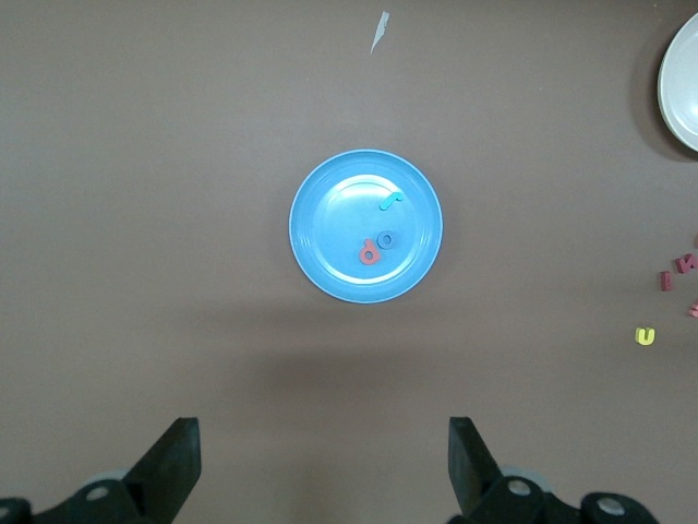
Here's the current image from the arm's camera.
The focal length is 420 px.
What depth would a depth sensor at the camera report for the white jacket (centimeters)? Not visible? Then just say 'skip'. skip
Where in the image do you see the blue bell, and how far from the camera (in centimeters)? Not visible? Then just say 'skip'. skip
